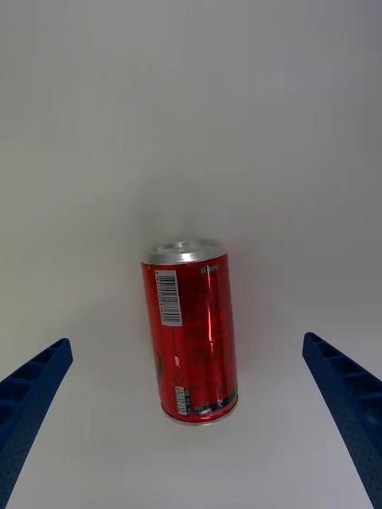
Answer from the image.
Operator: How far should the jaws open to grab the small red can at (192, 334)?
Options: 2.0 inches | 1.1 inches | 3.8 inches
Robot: 2.0 inches
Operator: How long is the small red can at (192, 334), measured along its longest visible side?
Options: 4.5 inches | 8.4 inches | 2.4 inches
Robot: 4.5 inches
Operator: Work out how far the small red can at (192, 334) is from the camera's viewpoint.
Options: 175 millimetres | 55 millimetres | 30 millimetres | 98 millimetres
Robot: 175 millimetres
